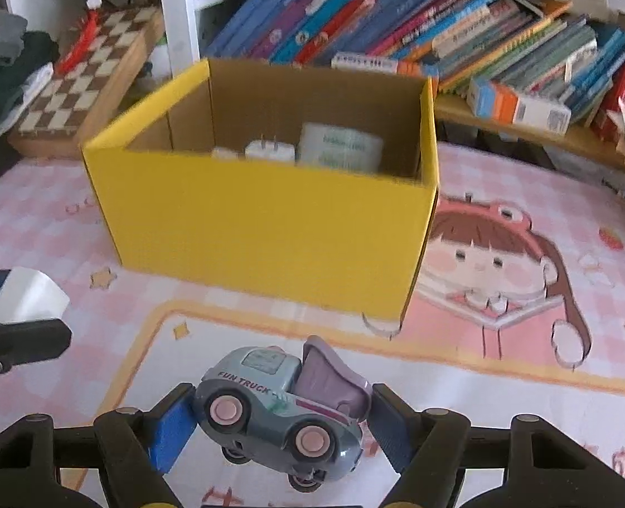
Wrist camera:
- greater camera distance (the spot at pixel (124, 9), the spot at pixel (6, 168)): the spot at pixel (124, 9)
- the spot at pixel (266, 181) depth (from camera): 24.1 centimeters
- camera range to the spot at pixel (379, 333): 29.3 centimeters
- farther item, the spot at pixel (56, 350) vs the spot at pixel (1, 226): the spot at pixel (1, 226)
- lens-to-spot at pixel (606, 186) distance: 49.0 centimeters
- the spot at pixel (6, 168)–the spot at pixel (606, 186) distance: 86.1 centimeters
